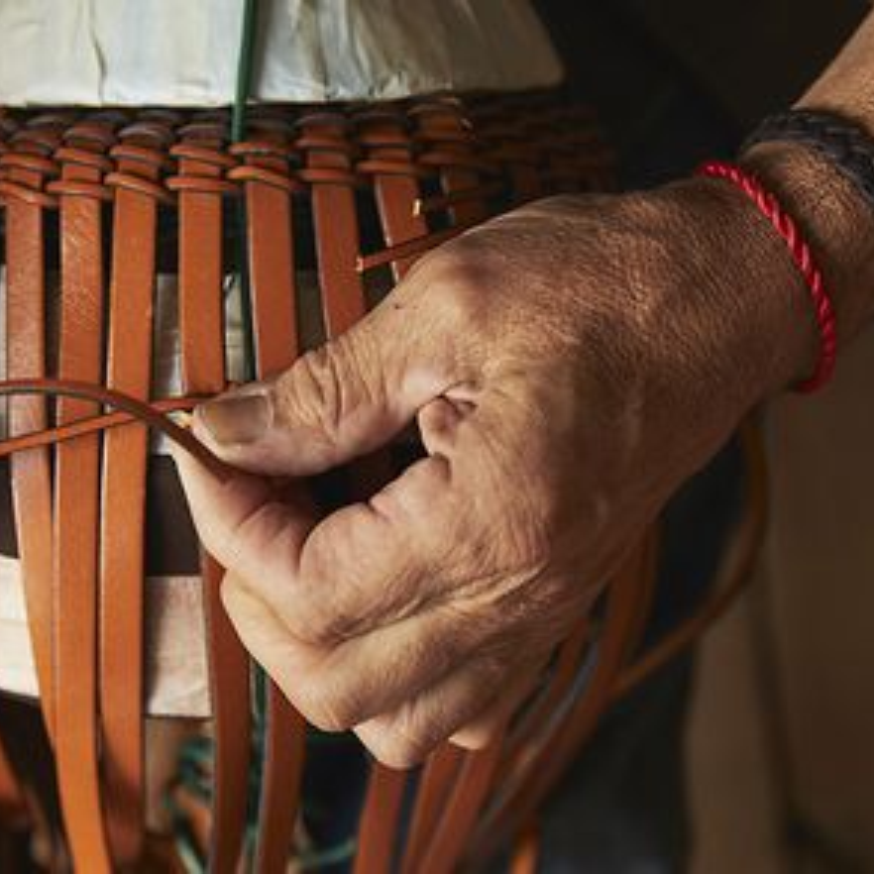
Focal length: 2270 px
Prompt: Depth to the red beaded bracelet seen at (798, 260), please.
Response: ~0.594 metres

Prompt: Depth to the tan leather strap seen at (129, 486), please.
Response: ~0.587 metres

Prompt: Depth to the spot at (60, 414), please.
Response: ~0.591 metres

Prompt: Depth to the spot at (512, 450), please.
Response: ~0.549 metres

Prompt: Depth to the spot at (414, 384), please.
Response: ~0.556 metres

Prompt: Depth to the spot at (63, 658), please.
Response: ~0.603 metres

